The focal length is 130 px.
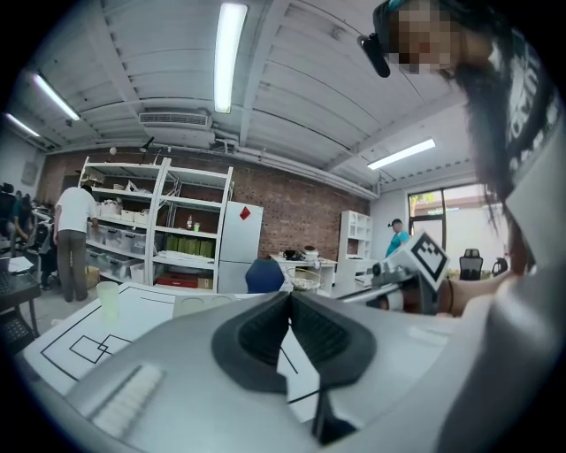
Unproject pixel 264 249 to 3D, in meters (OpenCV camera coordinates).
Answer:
(-0.373, 0.449, 2.485)

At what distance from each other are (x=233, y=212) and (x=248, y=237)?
39.3cm

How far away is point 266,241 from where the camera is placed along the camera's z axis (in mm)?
2507

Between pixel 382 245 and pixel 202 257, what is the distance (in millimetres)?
4080

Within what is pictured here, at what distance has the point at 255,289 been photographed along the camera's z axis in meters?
1.34

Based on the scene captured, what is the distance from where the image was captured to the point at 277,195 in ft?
8.58

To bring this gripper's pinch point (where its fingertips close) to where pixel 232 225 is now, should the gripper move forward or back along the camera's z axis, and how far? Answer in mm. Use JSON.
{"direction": "forward", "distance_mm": 1626}

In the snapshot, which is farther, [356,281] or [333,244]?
[333,244]

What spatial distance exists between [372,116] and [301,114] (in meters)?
1.02

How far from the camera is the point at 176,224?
1926mm

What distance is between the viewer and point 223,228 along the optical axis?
5.582 ft

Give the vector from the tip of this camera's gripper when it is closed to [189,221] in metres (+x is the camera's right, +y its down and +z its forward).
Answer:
(-1.296, -0.117, 1.481)

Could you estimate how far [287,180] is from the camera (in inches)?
106.74

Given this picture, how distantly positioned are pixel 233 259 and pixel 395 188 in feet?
13.20

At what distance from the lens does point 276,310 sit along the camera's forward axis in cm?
7.4

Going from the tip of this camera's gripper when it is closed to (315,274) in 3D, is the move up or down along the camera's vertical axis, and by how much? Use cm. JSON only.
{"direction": "down", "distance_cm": 84.1}

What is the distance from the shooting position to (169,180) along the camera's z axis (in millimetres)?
1812

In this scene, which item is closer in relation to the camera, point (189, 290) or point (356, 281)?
point (189, 290)

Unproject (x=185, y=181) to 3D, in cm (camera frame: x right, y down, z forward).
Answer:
(-175.0, -78.6, 197.3)

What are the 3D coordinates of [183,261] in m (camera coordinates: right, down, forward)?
(-1.336, 0.466, 1.489)

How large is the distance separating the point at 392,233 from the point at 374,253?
743mm

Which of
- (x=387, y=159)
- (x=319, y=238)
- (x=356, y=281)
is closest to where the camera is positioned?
(x=387, y=159)

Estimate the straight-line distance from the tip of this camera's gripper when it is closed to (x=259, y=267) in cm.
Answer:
141.4

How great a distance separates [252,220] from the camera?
6.012ft

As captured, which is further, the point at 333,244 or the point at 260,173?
the point at 333,244

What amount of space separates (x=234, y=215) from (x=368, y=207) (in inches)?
146.62

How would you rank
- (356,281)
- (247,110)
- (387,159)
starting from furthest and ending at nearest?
(356,281) → (387,159) → (247,110)
